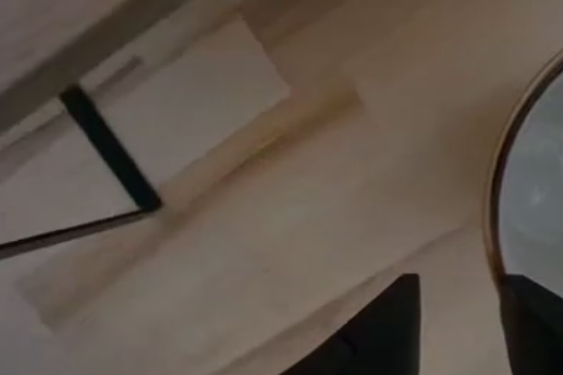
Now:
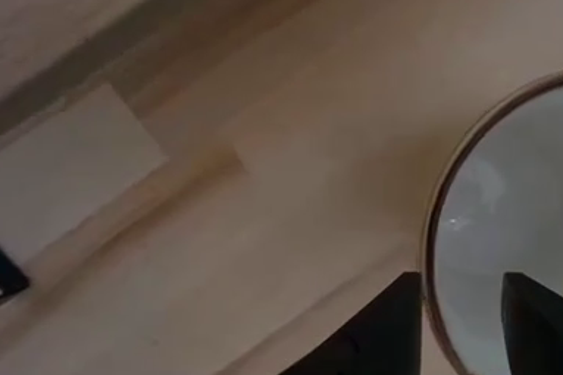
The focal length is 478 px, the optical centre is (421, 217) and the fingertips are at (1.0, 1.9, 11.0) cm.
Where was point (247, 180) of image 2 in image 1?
[363, 120]
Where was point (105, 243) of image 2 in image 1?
[229, 172]
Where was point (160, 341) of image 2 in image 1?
[271, 272]
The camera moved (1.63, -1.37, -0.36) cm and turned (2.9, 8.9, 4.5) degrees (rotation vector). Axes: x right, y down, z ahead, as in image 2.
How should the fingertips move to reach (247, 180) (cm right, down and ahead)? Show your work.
Same point in image 1: (363, 120)
Lens distortion: small
Without the rotation = (363, 120) rotated by (-2.9, -8.9, -4.5) degrees = (280, 150)
Disparity in x = 280 − 247 = 33 px
Pixels from centre = 280 − 421 = -141 px
Depth = (focal length × move right − pixels from centre × move ahead) ÷ disparity = (478 × 1.63 − (-141) × (-0.36)) ÷ 33 = (779.14 − 50.76) ÷ 33 = 728.38 ÷ 33 = 22.1 cm
Right of the camera = (x − centre x) × depth ÷ focal length = (247 − 421) × 22.1 ÷ 478 = -8.0 cm
Down from the camera = (y − centre y) × depth ÷ focal length = (180 − 217) × 22.1 ÷ 478 = -1.7 cm
From the fingertips = (right, down, depth) − fingertips = (-8.0, -1.7, 22.1) − (1.0, 1.9, 11.0) = (-9.0, -3.6, 11.1) cm
Between the fingers? no
